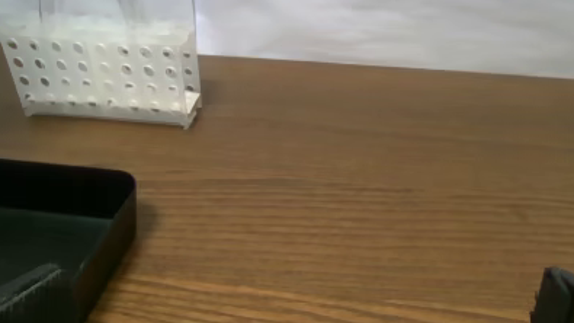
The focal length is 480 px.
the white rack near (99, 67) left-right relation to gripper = Left.
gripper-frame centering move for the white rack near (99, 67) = 20.0 centimetres to the left, then 7.1 centimetres down.
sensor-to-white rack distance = 45.0 centimetres.
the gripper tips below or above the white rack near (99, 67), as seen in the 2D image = Below.
